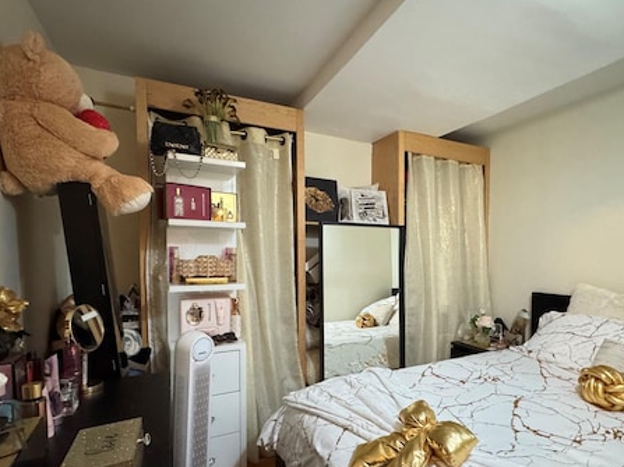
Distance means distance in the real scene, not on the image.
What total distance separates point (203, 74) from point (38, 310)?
1.62m

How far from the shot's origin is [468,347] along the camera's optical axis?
263cm

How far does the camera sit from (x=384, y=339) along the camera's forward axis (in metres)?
2.78

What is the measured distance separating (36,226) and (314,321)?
67.9 inches

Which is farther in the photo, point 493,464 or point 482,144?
point 482,144

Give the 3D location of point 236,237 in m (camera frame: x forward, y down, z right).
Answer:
(2.38, 0.05, -0.48)

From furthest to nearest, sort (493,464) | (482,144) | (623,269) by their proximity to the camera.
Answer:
(482,144) > (623,269) > (493,464)

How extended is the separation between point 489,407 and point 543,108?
2.38m

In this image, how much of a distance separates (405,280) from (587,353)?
4.54 ft

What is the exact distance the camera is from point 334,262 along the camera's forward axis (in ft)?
8.94

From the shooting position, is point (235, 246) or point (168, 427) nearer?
point (168, 427)

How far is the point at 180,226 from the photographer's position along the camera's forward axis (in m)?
2.22

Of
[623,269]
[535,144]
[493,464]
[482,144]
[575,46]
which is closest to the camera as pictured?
[493,464]

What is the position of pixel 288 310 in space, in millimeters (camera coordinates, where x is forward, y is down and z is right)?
(2444, 573, -151)

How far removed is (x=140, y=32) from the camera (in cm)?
201

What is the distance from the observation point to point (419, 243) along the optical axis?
290cm

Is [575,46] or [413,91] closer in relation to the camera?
[575,46]

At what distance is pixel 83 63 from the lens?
2.35 meters

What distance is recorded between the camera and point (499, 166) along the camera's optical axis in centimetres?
309

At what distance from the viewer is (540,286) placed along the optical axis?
8.48 ft

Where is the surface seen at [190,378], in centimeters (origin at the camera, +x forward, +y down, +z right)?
(162, 70, -56)

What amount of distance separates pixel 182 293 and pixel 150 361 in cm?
44

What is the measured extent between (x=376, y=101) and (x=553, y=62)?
103 centimetres
